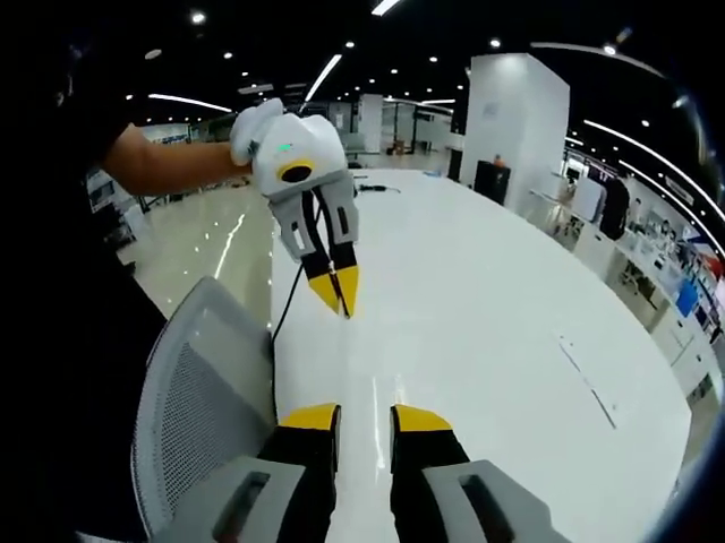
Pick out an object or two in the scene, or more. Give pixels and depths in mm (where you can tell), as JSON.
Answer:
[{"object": "grey mesh chair", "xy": [204, 396]}, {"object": "thin flat strip", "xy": [589, 379]}, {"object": "table", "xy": [476, 306], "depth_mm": 493}, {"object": "black cable", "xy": [274, 335]}]

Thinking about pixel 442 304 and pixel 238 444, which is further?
pixel 442 304

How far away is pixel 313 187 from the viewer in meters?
0.195

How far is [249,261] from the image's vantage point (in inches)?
89.22

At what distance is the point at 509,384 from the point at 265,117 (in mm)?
485

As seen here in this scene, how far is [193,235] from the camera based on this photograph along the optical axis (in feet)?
9.137

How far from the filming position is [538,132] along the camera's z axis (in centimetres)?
167.8

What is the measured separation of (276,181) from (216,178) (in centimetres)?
16.8

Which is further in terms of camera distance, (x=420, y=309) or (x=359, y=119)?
(x=359, y=119)

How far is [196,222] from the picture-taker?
3.169 metres

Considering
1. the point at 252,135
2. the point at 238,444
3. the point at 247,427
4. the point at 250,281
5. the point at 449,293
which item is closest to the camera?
the point at 252,135

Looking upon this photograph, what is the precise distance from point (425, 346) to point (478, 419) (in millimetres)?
160

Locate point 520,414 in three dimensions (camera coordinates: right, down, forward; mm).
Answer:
(256, 199, 291)

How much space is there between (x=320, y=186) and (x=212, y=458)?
0.311 meters

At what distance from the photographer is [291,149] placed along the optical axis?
5.46 inches

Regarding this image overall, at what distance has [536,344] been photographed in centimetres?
40.2

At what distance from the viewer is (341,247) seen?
0.674ft

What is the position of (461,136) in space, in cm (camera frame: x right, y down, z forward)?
(152.4, -241.0, 290.2)
